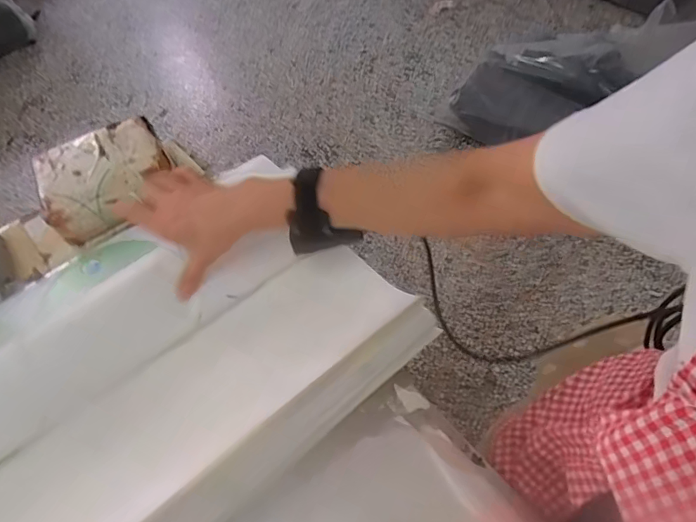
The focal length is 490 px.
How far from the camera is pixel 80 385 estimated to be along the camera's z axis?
0.457m

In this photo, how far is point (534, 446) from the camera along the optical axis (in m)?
0.460

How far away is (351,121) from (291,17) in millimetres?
667

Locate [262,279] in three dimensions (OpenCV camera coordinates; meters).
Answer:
(-0.089, 0.019, 0.505)

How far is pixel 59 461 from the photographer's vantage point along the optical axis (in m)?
0.435

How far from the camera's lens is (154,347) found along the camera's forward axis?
48.3 centimetres

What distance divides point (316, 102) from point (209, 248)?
1.416 m

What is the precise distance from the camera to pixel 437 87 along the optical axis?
175.0 cm

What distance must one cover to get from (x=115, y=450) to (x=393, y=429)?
258 mm

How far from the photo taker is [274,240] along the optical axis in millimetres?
499

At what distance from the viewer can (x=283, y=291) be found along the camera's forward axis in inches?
19.88

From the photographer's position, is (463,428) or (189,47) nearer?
(463,428)

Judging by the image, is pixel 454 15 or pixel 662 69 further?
pixel 454 15

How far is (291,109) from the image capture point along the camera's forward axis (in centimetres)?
172.4

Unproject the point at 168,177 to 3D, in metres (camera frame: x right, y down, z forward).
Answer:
(-0.177, -0.083, 0.485)

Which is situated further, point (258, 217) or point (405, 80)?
point (405, 80)

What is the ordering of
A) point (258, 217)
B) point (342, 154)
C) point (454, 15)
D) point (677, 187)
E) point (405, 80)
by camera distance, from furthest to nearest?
point (454, 15) → point (405, 80) → point (342, 154) → point (258, 217) → point (677, 187)

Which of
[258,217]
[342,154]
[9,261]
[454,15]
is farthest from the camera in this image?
[454,15]

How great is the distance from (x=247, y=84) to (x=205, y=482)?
162.3cm

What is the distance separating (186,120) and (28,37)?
91.2 centimetres

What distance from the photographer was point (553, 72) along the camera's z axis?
134.1 cm

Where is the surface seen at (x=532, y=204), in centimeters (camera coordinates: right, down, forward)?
(12.2, -3.7, 32.2)

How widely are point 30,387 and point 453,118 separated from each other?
135.9 cm
